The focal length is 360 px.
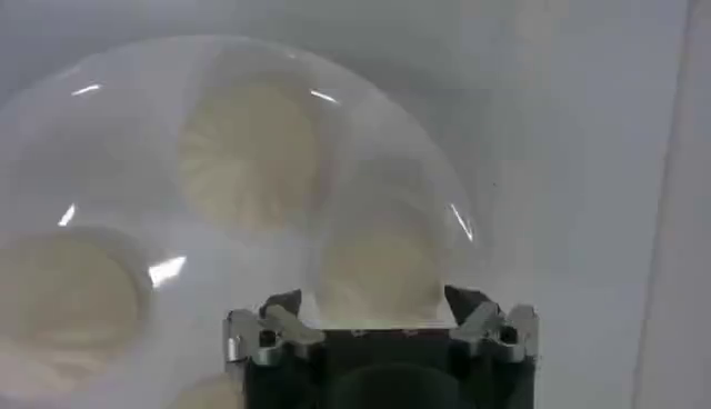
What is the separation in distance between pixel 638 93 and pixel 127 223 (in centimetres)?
35.5

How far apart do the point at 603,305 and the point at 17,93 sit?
15.65 inches

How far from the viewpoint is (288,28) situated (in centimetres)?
21.9

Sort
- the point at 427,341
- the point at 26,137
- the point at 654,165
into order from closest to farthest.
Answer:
the point at 427,341, the point at 26,137, the point at 654,165

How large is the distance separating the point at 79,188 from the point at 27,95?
5.0cm

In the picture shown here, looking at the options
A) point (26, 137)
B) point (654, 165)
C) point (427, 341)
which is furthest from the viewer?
point (654, 165)

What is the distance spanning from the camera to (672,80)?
0.269 m

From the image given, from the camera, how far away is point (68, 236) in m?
0.195

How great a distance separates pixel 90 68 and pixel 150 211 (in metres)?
0.078

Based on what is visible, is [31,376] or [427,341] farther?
[31,376]

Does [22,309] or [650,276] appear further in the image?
[650,276]

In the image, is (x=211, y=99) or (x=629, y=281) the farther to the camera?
(x=629, y=281)

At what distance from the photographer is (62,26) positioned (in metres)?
0.198

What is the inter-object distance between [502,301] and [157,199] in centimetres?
23.0

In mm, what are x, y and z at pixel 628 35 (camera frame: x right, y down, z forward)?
(197, -127, 260)

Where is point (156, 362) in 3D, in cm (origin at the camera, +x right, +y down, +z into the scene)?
(-11.8, 8.9, 20.9)

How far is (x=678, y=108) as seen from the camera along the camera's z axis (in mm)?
271

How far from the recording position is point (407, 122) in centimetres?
21.5

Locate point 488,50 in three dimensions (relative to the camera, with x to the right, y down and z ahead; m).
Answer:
(0.087, -0.107, 0.242)

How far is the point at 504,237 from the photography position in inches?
9.79

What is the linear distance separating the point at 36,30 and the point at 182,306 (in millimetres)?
171

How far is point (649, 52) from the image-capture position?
26.4 cm

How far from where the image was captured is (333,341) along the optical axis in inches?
4.74
